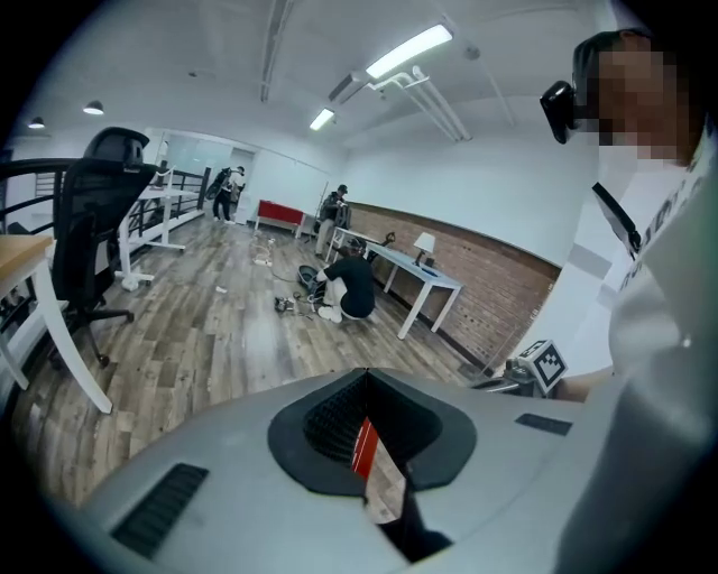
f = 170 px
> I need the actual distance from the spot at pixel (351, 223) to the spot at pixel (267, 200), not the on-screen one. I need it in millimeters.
2554 millimeters
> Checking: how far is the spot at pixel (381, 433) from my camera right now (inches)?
3.3 inches
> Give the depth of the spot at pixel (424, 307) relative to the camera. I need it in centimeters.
238.9 centimeters
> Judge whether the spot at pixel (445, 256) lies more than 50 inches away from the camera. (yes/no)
yes
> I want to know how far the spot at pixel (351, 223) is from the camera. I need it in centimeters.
424.6 centimeters
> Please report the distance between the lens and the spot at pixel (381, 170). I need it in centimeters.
330.2 centimeters
